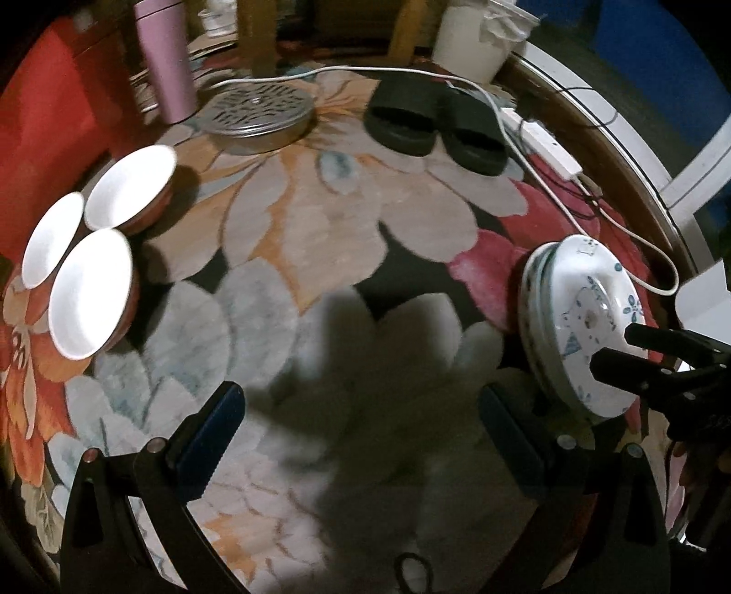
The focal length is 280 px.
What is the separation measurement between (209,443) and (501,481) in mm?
228

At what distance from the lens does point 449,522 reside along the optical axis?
16.8 cm

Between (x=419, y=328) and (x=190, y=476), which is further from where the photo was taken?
(x=419, y=328)

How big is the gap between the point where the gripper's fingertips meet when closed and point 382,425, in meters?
0.083

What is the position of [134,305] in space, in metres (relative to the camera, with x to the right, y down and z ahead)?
(-0.177, 0.001, 0.163)

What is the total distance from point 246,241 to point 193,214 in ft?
0.236

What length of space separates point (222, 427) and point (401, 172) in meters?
0.294

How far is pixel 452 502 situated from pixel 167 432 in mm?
229

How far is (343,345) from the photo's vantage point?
0.210 metres

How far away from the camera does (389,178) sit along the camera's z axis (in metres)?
0.282

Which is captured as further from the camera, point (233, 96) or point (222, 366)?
point (233, 96)

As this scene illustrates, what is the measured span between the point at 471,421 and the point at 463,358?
0.176ft

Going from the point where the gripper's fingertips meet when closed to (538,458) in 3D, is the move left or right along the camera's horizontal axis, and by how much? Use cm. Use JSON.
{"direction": "right", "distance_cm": 5.0}

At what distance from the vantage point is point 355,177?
27.5 centimetres

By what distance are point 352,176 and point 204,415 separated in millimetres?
264

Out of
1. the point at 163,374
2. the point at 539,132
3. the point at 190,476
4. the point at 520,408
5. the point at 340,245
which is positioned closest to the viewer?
the point at 190,476

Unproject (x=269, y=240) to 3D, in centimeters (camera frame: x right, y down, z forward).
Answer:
(-8.3, -5.6, 23.2)

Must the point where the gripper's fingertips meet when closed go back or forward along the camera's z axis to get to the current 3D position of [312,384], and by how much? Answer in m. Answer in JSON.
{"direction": "forward", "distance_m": 0.065}

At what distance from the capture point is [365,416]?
0.193 m

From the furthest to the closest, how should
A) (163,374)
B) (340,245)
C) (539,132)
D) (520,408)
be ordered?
(539,132), (340,245), (163,374), (520,408)

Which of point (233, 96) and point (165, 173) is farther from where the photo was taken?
point (233, 96)

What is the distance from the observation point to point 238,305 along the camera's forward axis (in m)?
0.206

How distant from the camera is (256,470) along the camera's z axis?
0.542ft

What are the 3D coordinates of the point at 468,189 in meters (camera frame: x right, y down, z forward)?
(0.125, -0.137, 0.300)

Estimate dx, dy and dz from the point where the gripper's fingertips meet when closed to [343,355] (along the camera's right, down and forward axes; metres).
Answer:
(-0.015, 0.003, 0.076)

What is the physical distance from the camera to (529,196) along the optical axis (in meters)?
0.324

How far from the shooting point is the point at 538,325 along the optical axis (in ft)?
0.636
